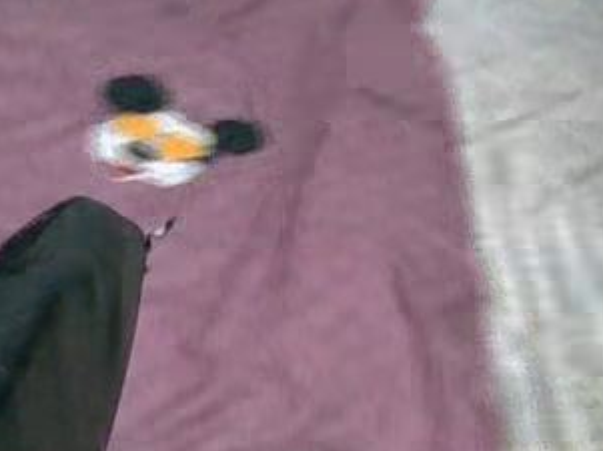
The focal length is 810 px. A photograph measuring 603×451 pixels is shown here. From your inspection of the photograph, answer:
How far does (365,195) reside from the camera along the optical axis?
0.640m

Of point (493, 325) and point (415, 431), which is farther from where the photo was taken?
point (493, 325)

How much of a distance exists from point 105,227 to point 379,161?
0.597m

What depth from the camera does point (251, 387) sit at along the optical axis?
0.485 meters

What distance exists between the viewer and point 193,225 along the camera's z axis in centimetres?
59.1

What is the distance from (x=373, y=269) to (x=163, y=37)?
1.130 feet

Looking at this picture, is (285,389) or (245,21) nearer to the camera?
(285,389)

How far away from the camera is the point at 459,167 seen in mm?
721

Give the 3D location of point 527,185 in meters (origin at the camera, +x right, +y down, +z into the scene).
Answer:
(0.210, -0.037, 0.745)

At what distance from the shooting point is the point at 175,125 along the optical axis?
0.681m

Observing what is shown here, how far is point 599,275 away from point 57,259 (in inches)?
25.56

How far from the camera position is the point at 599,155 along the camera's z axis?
80.4 cm

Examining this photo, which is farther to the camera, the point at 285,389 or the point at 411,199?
the point at 411,199

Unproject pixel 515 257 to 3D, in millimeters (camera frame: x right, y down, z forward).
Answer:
(177, 27, 667)

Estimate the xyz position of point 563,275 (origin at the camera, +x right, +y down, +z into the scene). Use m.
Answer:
(0.216, 0.042, 0.661)

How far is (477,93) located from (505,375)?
373mm

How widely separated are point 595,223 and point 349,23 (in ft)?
1.072

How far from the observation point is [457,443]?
47.2cm

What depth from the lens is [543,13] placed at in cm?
102.5

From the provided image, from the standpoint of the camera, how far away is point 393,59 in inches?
31.71

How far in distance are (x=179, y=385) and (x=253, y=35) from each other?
1.402 ft

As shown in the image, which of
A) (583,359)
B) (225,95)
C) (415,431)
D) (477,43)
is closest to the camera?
(415,431)

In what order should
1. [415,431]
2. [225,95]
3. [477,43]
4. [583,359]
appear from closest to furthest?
1. [415,431]
2. [583,359]
3. [225,95]
4. [477,43]
